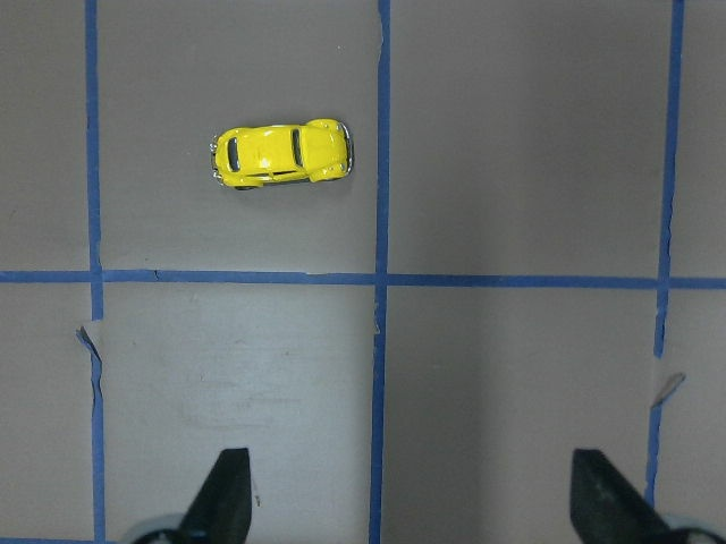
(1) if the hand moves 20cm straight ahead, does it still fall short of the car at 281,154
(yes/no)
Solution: Yes.
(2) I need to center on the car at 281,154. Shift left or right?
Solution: Left.
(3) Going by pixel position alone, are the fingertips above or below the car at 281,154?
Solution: Below.
